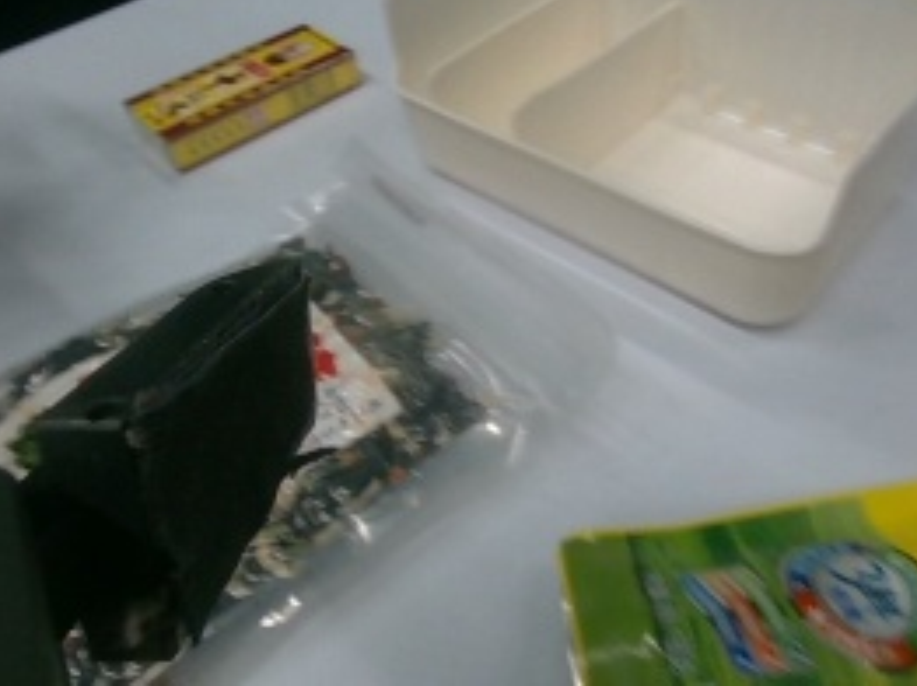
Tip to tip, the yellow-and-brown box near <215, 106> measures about 12 cm.
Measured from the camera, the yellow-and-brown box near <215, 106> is 42 cm away.
